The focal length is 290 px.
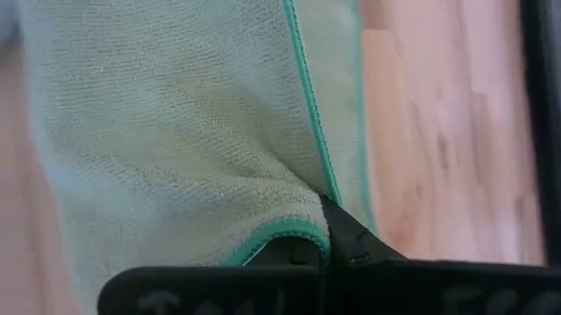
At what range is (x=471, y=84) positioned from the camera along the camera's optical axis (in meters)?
0.273

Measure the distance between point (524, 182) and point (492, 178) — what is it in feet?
0.186

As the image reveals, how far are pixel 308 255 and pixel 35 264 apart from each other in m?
0.152

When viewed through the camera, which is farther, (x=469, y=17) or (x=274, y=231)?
(x=469, y=17)

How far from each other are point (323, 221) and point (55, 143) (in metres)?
0.127

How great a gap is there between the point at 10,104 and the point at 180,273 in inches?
6.45

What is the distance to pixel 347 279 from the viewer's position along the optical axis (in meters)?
0.064

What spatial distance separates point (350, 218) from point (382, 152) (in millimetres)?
156

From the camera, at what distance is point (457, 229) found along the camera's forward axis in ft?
0.853

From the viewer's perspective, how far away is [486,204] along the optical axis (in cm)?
27.8

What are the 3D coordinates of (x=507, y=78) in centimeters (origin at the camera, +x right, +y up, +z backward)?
(23.8, 8.6, -29.6)

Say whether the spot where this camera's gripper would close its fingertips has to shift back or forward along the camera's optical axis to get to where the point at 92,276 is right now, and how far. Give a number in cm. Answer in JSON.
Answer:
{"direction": "forward", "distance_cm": 2.2}

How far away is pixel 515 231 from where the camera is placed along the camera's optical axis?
11.65 inches

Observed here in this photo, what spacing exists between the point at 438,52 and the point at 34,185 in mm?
311

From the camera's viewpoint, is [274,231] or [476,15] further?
[476,15]

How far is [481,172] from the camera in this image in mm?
276

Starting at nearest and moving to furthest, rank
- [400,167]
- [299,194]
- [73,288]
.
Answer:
[299,194] → [73,288] → [400,167]

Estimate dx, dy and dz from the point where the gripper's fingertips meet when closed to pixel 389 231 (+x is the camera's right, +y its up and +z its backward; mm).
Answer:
(77, -40, -119)

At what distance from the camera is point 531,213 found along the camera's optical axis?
1.011 ft

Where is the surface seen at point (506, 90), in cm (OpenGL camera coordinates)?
(23.6, 7.2, -29.5)

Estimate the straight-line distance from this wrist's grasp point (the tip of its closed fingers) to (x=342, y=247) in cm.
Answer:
4.2

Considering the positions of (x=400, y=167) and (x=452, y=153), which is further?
(x=452, y=153)

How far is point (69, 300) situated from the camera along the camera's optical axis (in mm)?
145

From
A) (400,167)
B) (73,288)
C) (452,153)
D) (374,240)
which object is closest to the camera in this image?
(374,240)

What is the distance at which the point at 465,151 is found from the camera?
0.267m

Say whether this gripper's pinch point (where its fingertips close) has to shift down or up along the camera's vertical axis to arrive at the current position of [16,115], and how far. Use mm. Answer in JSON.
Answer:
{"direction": "up", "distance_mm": 40}

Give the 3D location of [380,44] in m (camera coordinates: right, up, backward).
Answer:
(0.081, 0.094, -0.230)
